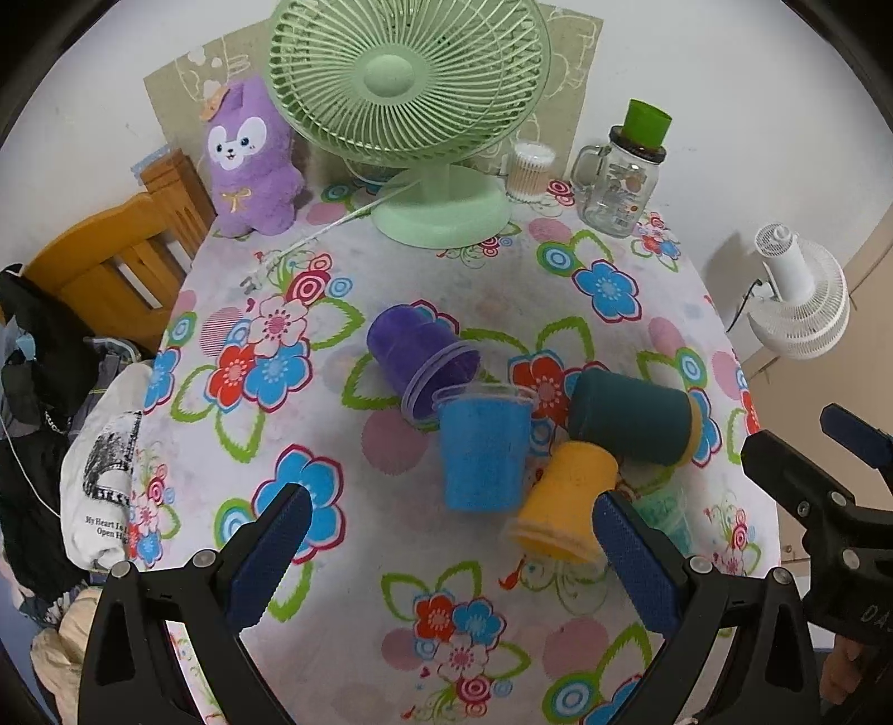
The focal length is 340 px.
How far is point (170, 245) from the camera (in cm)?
43.8
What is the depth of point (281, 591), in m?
0.216
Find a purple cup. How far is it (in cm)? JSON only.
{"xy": [419, 357], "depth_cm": 23.1}
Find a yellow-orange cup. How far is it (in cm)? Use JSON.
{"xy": [567, 513], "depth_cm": 18.7}
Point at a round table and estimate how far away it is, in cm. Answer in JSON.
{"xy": [235, 346], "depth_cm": 30.7}
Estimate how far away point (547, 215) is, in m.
0.398
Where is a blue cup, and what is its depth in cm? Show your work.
Location: (484, 449)
Edge pixels: (481, 512), (484, 385)
Size in the image = sqrt((484 - 481)^2 + (512 - 385)^2) = 127 px
True size: about 8.2 cm
Distance = focal length * true size / size in the image = 340 * 8.2 / 127 = 22.0 cm
